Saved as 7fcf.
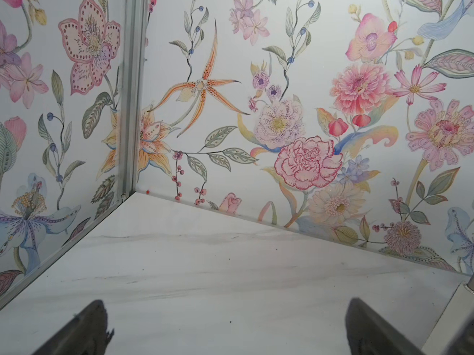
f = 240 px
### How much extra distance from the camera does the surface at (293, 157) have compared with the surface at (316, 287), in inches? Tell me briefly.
Just about 6.3in.

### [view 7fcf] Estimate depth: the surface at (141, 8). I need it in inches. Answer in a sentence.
It's 20.2in away.

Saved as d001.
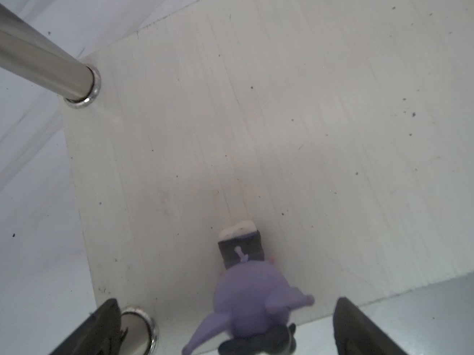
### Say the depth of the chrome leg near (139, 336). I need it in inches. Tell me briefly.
Roughly 5.2in from the viewpoint.

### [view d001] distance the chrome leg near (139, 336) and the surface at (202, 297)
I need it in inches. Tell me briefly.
Around 1.5in.

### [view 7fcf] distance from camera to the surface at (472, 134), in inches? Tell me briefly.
22.3in from the camera.

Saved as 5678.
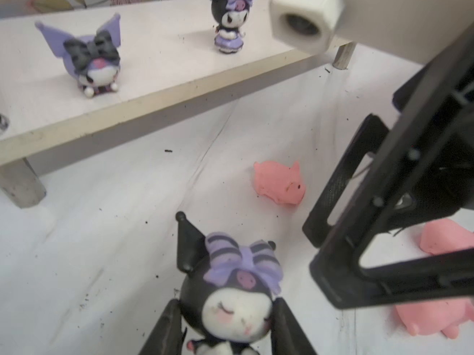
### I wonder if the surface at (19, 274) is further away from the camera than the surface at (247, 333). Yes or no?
Yes.

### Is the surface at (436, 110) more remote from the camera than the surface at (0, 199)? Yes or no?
No.

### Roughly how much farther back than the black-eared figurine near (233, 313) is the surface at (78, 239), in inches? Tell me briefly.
Looks like 3.8in.

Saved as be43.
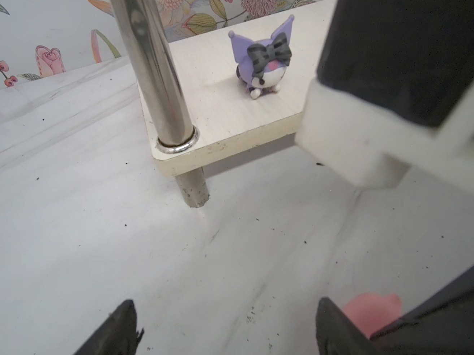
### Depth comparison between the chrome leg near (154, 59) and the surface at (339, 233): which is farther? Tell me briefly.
Farther: the surface at (339, 233)

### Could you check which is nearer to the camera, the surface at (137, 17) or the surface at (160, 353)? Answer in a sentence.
It's the surface at (137, 17).

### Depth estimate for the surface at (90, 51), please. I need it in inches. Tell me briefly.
Roughly 18.8in from the viewpoint.

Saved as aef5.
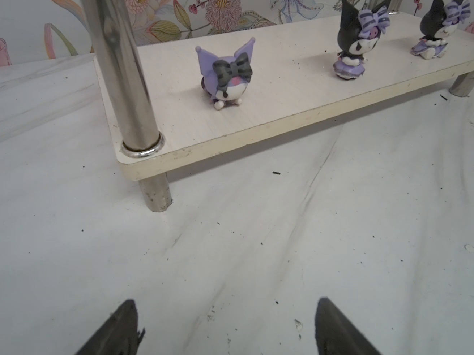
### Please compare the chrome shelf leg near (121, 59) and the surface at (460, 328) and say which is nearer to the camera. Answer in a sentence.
The closer one is the chrome shelf leg near (121, 59).

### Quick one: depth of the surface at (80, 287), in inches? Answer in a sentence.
The camera is 6.7in from the surface at (80, 287).

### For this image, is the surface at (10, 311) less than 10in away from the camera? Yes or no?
Yes.

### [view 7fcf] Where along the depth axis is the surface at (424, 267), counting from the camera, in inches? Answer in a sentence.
The camera is 23.5in from the surface at (424, 267).

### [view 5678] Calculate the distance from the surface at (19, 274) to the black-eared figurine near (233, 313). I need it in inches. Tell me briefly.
About 6.4in apart.

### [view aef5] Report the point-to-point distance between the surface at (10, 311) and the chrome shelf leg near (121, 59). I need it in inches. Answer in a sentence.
I'd say 6.8in.

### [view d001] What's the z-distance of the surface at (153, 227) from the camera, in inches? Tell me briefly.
Roughly 5.8in from the viewpoint.

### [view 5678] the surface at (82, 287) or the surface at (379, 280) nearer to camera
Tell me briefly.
Looks like the surface at (379, 280).

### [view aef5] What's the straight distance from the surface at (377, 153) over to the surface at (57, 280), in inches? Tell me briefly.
Best guess: 12.7in.

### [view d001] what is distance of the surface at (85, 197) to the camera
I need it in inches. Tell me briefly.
6.2in, roughly.

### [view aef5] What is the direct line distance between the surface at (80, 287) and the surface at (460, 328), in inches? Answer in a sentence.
The distance is about 10.2in.

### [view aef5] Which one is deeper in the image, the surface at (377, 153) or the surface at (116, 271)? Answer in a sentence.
It's the surface at (377, 153).

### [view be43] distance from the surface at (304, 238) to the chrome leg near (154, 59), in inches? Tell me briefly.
roughly 6.0in

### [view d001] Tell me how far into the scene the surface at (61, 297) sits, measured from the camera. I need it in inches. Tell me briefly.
Roughly 8.7in from the viewpoint.

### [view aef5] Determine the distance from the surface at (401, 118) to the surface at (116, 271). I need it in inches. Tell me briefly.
14.5in or so.

